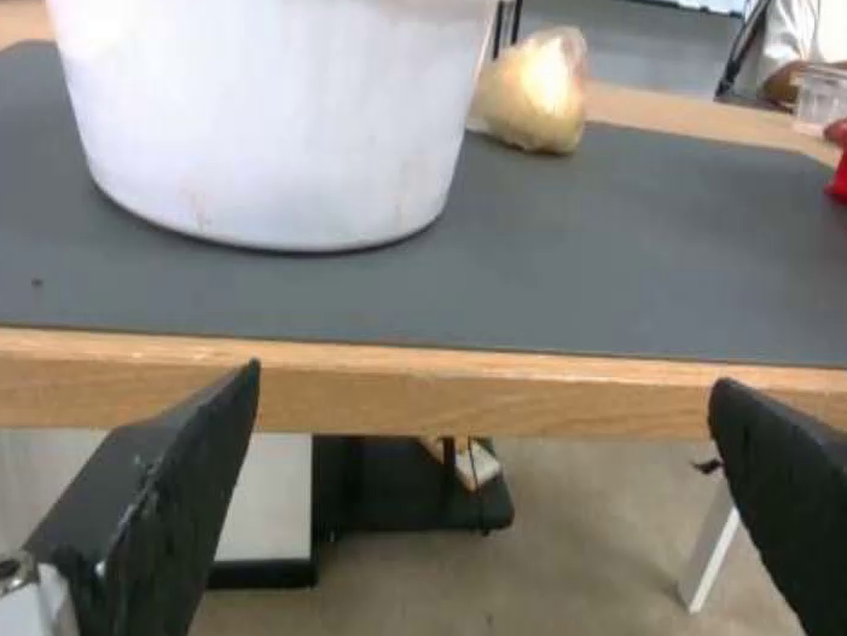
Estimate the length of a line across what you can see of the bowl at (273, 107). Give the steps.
True size ≈ 18.7 cm
Edges: (73, 107), (470, 107)
Apparent size = 470 − 73 = 397 px
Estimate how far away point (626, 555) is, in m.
1.342
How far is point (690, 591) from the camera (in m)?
1.249
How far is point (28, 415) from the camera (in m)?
0.219
